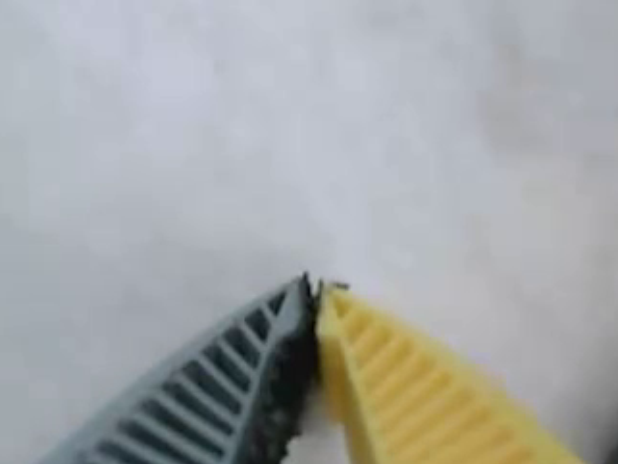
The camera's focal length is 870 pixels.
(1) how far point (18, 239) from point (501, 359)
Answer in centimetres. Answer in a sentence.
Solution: I get 7.1 centimetres.
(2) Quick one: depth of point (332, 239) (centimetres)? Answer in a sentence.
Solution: The depth is 12.4 centimetres.
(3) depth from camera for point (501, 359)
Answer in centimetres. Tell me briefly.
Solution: Looks like 12.5 centimetres.
